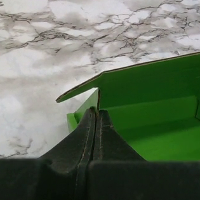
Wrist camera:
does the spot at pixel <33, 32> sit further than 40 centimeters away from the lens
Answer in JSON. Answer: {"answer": false}
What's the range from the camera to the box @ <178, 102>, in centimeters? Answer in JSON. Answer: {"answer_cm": 21.7}
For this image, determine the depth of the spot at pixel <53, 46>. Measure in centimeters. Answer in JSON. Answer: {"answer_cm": 24.7}
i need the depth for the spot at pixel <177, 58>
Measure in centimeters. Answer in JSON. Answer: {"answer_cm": 14.3}
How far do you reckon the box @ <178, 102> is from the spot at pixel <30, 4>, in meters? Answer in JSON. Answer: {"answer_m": 0.185}
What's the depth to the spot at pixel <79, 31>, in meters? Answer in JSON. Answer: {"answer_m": 0.262}
